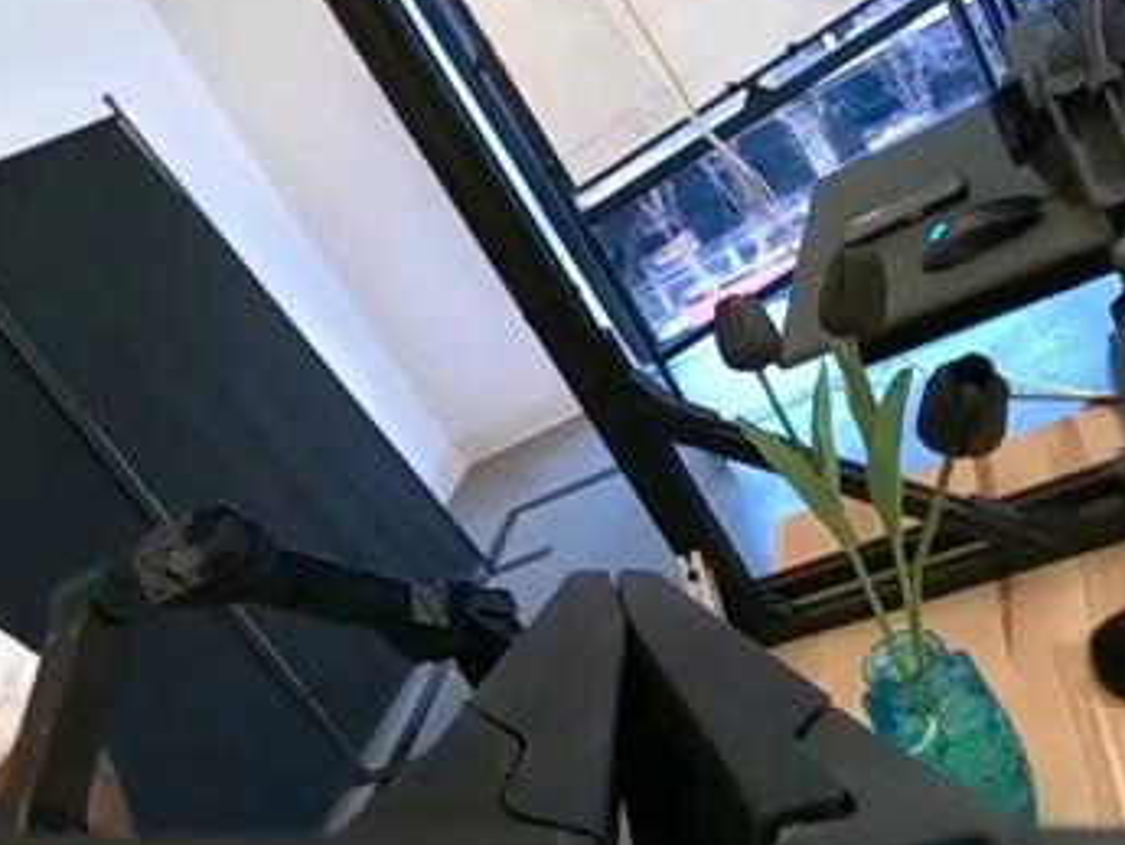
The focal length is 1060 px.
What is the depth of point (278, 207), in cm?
351.3
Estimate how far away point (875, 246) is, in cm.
129.2
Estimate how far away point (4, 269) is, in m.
2.292
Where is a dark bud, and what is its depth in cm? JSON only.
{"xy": [966, 402], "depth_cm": 40.7}
